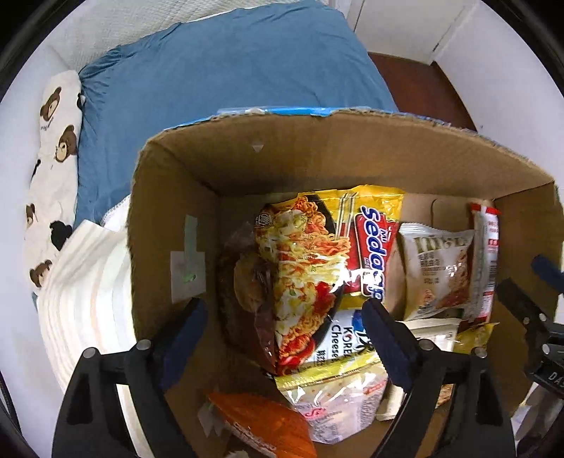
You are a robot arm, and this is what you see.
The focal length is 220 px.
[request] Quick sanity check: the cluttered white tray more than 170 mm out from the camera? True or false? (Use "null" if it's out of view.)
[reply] null
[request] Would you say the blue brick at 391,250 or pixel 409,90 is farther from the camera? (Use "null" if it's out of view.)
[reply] null
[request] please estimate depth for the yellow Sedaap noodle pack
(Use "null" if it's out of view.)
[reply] 137 mm
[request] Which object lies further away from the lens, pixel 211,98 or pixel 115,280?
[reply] Pixel 211,98
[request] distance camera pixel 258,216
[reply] 148 mm
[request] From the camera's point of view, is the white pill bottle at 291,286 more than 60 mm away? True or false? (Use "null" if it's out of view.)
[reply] null
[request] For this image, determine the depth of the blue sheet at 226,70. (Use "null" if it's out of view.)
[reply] 553 mm
